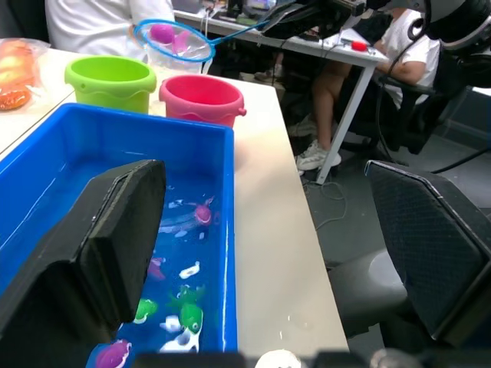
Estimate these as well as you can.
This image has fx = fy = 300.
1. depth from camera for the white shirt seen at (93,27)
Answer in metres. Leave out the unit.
0.877
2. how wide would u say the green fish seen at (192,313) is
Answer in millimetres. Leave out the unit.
17
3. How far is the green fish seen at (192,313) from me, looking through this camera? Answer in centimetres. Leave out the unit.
23.7
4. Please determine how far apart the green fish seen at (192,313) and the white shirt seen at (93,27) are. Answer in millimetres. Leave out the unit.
939
